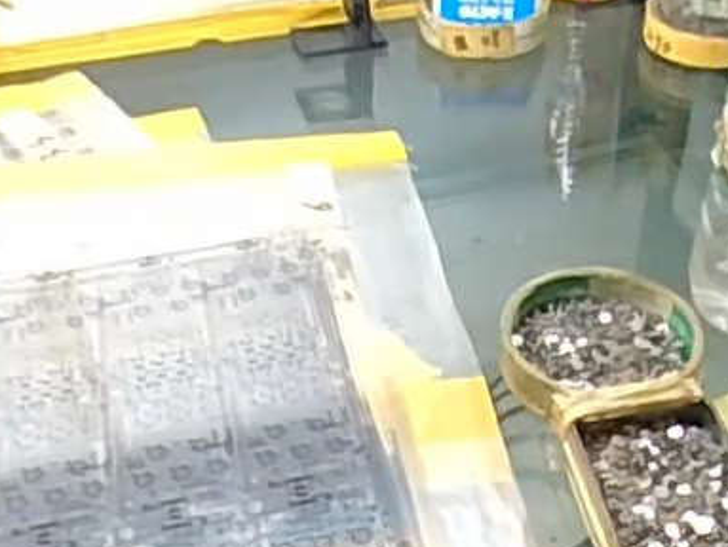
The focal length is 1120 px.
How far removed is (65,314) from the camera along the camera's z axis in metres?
0.499

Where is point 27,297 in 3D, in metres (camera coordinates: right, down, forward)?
(-0.147, 0.011, 0.510)

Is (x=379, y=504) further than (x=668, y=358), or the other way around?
(x=668, y=358)

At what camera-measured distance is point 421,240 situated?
538mm

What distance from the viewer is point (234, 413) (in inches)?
17.49

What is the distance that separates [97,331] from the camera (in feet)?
1.601

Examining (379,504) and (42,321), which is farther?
(42,321)

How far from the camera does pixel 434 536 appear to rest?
0.389 metres

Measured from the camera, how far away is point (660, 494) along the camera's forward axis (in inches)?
15.90

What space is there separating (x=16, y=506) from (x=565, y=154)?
1.867 ft

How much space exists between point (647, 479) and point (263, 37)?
1.457ft

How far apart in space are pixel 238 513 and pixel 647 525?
5.77 inches

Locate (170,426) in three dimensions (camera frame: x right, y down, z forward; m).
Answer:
(-0.074, 0.059, 0.440)

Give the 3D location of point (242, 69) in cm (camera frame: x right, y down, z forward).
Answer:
(-7.7, -13.2, 74.9)

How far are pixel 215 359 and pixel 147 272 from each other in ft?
0.235

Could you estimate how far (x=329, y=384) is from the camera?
0.456 m

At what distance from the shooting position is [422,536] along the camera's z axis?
0.389 meters

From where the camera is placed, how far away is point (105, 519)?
403mm

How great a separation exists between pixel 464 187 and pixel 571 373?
442mm

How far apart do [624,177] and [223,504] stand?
0.631 metres
